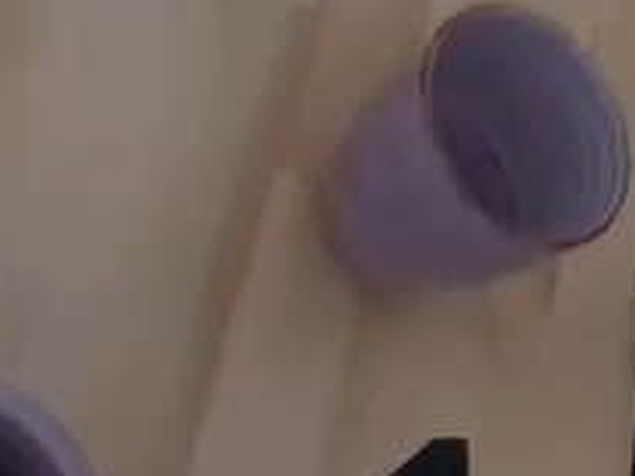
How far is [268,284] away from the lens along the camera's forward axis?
1.257 ft

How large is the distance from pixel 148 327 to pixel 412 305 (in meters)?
0.11

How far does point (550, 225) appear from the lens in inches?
13.69

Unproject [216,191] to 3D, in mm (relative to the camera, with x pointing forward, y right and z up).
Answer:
(386, -36, 17)

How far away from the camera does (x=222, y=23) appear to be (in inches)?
16.20

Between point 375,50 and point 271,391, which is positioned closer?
point 271,391

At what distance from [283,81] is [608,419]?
0.674ft

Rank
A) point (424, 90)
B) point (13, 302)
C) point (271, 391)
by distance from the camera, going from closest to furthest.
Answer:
point (424, 90)
point (13, 302)
point (271, 391)

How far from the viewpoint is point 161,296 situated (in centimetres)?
36.4

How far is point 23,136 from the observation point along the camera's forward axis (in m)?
0.36

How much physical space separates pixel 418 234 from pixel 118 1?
147mm

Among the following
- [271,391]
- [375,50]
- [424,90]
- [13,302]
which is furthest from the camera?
[375,50]

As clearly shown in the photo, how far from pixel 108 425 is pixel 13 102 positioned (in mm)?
115

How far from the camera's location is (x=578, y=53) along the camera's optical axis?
0.35 meters

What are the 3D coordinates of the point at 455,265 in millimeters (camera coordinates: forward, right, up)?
(343, 48, -10)

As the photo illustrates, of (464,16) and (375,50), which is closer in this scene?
(464,16)

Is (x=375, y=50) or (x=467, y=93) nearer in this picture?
(x=467, y=93)

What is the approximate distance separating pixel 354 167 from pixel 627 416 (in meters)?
0.18

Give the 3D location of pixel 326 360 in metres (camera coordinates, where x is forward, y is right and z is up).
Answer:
(0.383, 0.004, -0.047)

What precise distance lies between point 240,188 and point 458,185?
0.353 ft

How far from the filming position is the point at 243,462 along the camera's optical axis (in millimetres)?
356

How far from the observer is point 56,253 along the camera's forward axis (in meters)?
0.35

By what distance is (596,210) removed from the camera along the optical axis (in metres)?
0.33
